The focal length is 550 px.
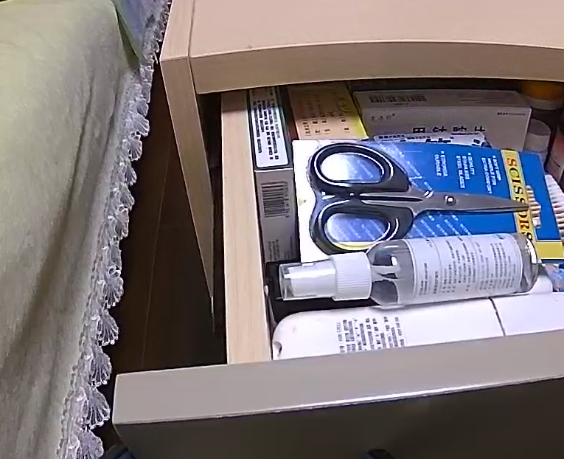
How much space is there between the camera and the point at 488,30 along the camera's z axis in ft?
0.951

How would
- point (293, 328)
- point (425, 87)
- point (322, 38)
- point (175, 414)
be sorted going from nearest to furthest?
point (175, 414) → point (293, 328) → point (322, 38) → point (425, 87)

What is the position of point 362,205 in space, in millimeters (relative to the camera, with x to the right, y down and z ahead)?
(40, -12, 272)

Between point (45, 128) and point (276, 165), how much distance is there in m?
0.263

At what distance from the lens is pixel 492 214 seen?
0.946 ft

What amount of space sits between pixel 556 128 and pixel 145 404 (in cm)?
33.2

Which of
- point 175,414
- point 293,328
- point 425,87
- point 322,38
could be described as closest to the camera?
point 175,414

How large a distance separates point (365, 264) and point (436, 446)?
120 mm

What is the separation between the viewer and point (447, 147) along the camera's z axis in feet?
0.975

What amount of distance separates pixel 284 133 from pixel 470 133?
0.130m

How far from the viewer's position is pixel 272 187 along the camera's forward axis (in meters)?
0.262

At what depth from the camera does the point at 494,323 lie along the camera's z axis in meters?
0.240

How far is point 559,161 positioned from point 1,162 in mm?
398

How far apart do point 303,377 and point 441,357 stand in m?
0.033

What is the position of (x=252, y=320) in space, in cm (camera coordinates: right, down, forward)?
(-1.1, 3.3, 19.7)

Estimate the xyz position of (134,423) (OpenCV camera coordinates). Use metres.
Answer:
(-0.034, 0.044, 0.118)

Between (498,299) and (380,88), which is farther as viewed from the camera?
(380,88)

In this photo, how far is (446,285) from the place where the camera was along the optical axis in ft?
0.803

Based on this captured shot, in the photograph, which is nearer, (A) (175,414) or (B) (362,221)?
(A) (175,414)

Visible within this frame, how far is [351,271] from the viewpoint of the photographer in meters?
0.244

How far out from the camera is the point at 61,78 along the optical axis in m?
0.474

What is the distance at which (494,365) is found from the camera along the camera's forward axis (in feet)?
0.394

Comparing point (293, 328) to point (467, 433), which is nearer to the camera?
point (467, 433)
